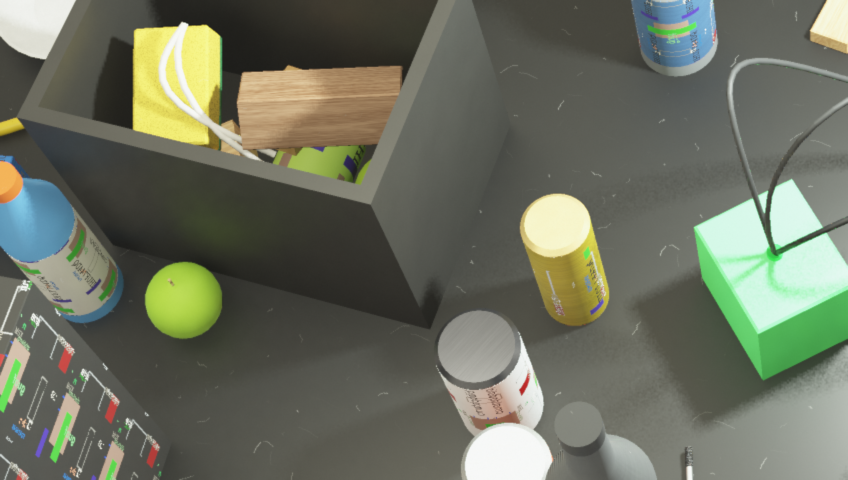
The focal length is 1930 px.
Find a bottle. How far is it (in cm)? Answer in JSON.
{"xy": [56, 248], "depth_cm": 153.7}
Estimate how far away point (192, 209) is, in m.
1.52
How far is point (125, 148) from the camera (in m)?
1.46
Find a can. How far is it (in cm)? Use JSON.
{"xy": [487, 370], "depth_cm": 141.5}
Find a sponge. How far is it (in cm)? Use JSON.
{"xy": [197, 78], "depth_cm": 153.1}
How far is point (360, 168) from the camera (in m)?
1.66
